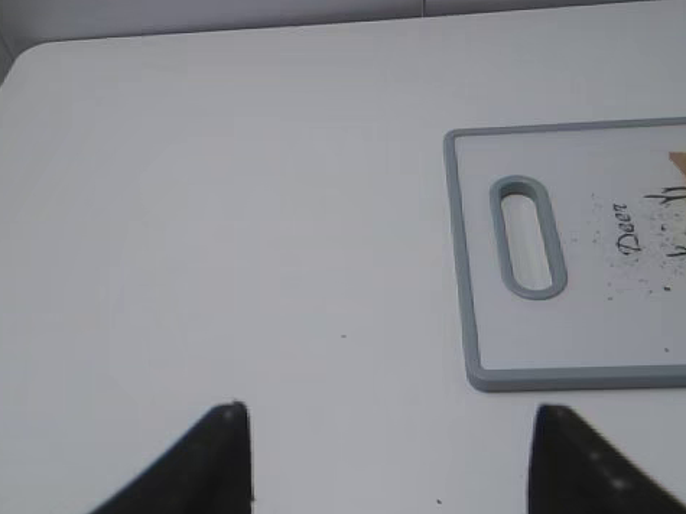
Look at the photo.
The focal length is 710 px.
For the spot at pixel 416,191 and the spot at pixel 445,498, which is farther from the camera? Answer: spot at pixel 416,191
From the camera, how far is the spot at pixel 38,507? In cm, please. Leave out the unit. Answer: 37.6
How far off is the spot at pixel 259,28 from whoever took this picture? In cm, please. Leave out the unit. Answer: 68.8
